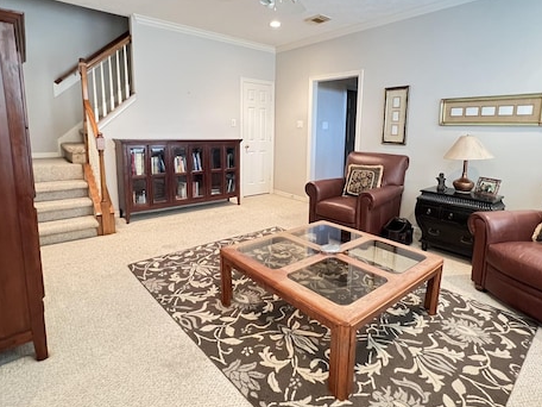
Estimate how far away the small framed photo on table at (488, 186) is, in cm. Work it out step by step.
Edge pixels: (475, 185), (500, 188)
True span: about 25.0 cm
Span in the image = sqrt((500 - 475)^2 + (188 - 185)^2) = 25 px
Focal length: about 340 px
Distance = focal length * true span / span in the image = 340 * 25.0 / 25 = 340.0 cm
